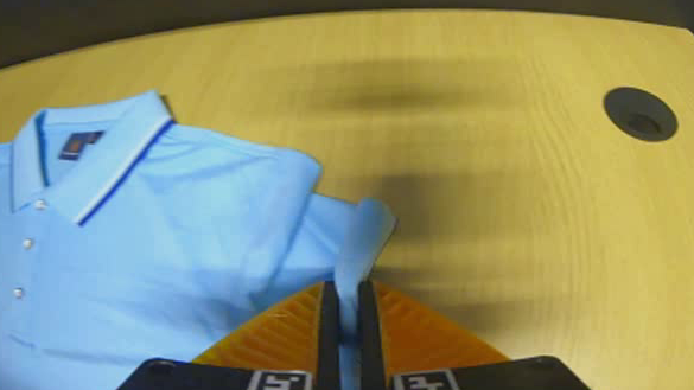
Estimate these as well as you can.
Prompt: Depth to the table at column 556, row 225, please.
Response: The depth is 179 mm.

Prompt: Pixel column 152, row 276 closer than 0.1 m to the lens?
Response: No.

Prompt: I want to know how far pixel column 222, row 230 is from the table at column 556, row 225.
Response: Roughly 178 mm.

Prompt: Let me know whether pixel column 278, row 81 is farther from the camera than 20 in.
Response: No.

